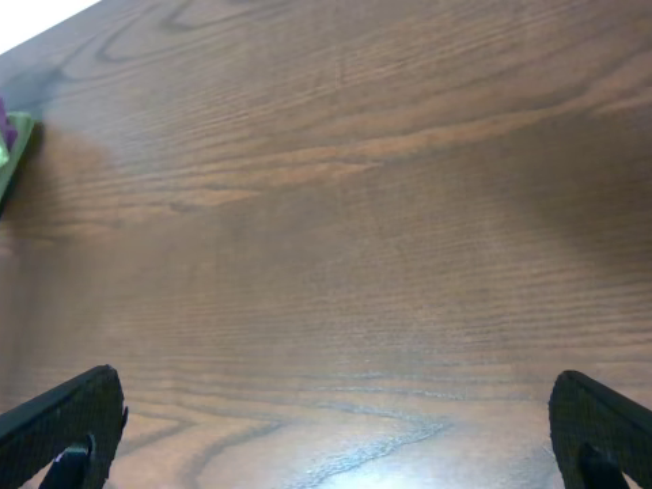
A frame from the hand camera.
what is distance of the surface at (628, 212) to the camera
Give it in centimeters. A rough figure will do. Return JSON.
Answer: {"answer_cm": 25}
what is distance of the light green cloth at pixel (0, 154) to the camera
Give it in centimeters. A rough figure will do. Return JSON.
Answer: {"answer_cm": 50}
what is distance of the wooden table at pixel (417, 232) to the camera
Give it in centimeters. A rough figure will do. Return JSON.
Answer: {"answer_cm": 30}
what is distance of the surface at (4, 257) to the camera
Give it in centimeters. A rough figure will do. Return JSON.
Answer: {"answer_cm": 51}
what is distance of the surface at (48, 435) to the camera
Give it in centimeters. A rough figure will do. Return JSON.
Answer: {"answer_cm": 7}
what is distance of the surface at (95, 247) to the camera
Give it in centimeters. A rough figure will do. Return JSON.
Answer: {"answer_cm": 45}
